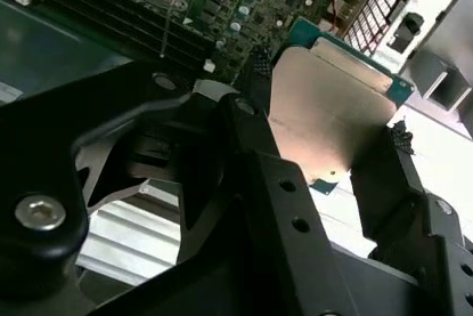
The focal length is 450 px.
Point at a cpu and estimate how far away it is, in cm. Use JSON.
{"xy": [331, 105], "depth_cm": 14.6}
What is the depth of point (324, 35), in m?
0.14
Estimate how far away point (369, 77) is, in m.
0.14
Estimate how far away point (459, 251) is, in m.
0.10
